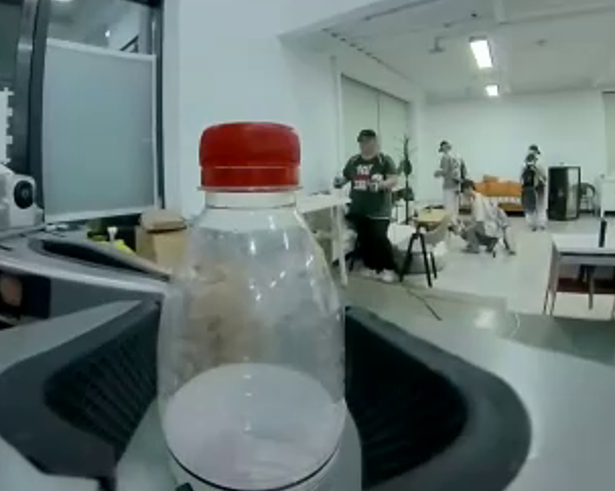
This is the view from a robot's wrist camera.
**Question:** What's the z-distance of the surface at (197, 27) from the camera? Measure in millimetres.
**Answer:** Its depth is about 1831 millimetres.

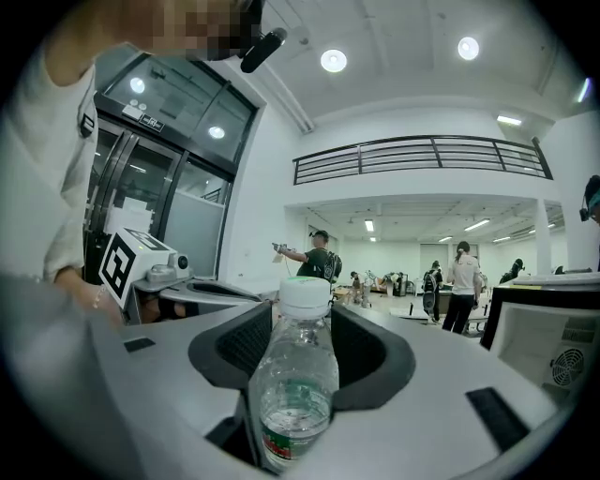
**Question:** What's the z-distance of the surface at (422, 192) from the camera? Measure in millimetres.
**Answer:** Its depth is about 1761 millimetres.

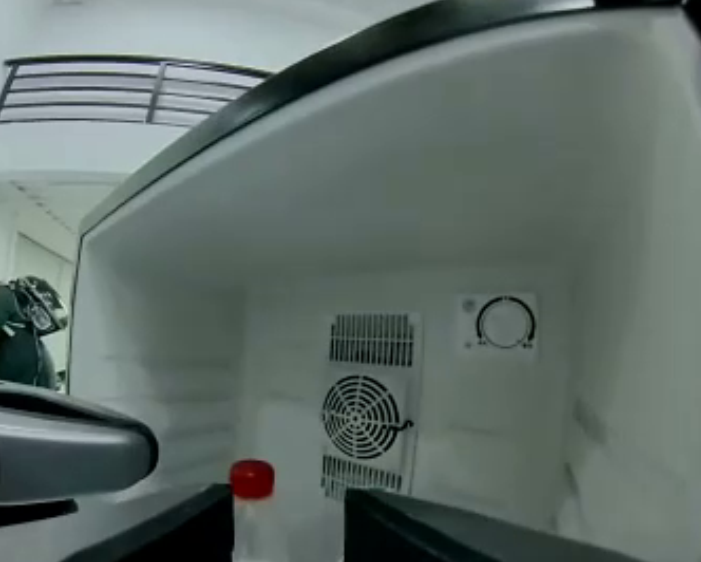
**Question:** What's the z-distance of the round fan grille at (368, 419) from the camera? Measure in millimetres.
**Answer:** Its depth is about 268 millimetres.

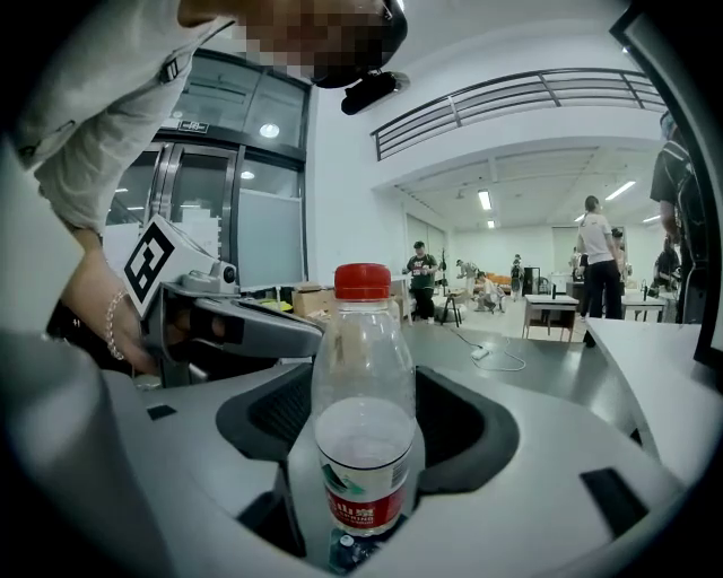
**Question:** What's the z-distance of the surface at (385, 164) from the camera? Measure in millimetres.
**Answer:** Its depth is about 2586 millimetres.

